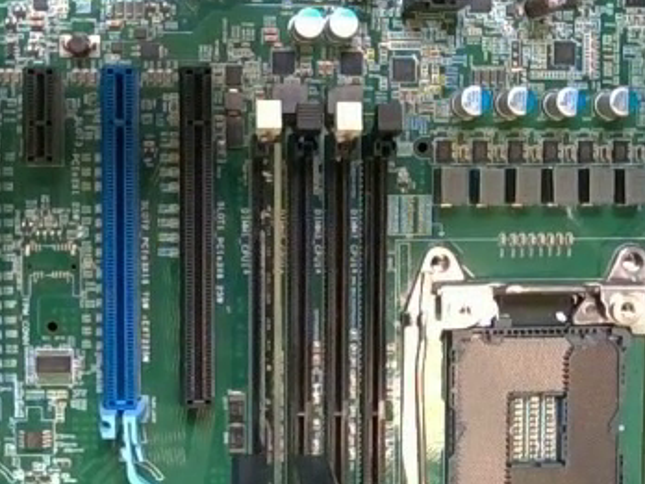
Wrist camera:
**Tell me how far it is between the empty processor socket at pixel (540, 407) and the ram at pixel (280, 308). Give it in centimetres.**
My estimate is 8.0 cm.

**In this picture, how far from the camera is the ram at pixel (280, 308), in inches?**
Close to 8.1 in.

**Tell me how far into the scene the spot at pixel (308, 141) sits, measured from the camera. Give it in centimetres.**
That's 18.8 cm.

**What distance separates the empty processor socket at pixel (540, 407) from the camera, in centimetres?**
Roughly 22.0 cm.

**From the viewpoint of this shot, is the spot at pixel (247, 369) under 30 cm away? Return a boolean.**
True

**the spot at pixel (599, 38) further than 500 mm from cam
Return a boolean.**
False

